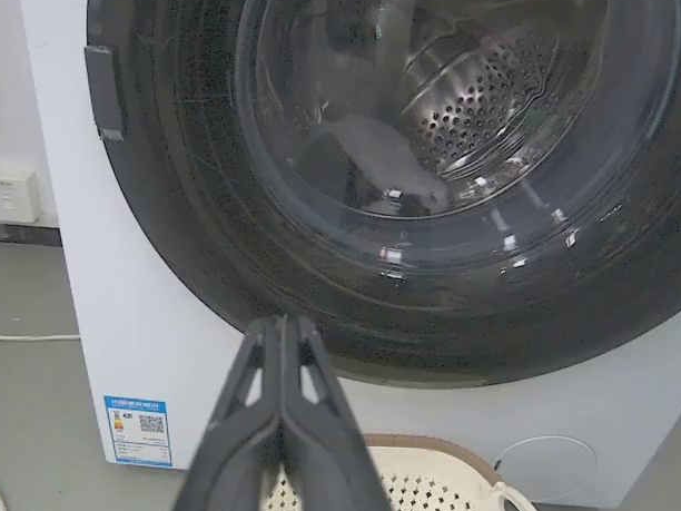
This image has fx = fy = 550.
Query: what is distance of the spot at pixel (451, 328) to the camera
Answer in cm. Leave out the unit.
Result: 45.6
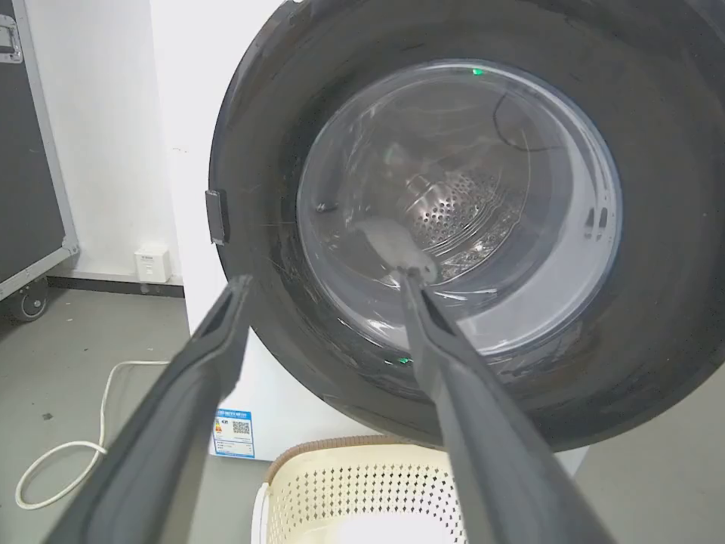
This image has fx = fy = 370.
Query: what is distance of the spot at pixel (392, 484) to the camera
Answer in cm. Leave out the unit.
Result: 56.9
